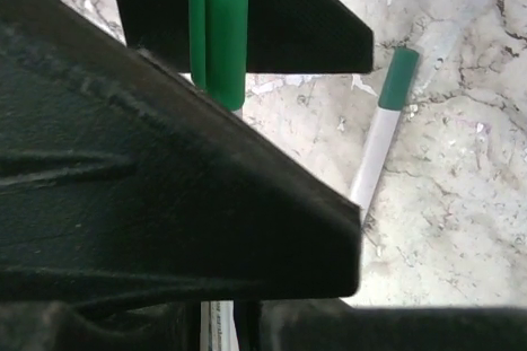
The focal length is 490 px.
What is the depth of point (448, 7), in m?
0.226
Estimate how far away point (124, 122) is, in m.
0.057
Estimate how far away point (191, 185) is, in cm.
6.1
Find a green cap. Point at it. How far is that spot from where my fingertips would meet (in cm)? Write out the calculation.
Where the fingertips would meet: pixel (229, 216), depth ≈ 14.9 cm
Green cap: pixel (405, 56), depth ≈ 23.9 cm
Forward = object depth - fingertip depth = 23.9 - 14.9 = 9.0 cm
Right of the fingertips ≈ 8.2 cm
Down from the fingertips ≈ -6.7 cm
Straight-line distance = √(forward² + right² + down²) = √(9.0² + 8.2² + (-6.7)²) = 13.9 cm
